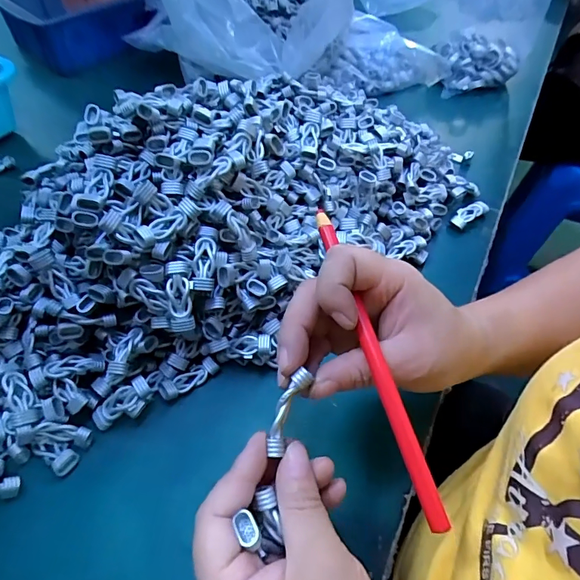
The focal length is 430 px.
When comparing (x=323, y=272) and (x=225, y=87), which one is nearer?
(x=323, y=272)

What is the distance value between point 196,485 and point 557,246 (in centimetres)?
132.1

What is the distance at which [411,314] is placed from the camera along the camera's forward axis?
220mm

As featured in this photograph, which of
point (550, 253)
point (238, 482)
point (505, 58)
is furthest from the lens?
point (550, 253)

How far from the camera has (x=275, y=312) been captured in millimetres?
330

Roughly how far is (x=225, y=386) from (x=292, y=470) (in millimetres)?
123

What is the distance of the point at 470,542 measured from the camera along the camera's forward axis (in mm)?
210

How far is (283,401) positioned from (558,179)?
0.913 meters

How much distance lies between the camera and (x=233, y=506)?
0.608ft

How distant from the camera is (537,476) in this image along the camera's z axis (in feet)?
0.610

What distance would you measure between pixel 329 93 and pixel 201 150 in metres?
0.188

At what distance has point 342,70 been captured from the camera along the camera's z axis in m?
0.539

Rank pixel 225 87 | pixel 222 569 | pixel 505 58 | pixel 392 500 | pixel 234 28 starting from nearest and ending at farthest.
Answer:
1. pixel 222 569
2. pixel 392 500
3. pixel 225 87
4. pixel 234 28
5. pixel 505 58

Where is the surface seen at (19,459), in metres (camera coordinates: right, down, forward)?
(-0.174, 0.109, 0.277)

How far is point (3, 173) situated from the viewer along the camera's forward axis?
47.1cm

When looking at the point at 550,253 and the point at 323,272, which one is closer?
the point at 323,272

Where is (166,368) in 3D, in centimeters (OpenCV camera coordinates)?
(-8.9, 5.7, 31.1)

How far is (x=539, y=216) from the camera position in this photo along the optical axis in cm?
94.5

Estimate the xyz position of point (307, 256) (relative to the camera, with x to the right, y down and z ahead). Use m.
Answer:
(0.014, -0.027, 0.351)

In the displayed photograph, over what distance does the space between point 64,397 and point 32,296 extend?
73mm

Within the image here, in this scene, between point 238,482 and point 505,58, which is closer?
point 238,482

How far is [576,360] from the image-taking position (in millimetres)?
203

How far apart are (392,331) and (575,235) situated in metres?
1.295
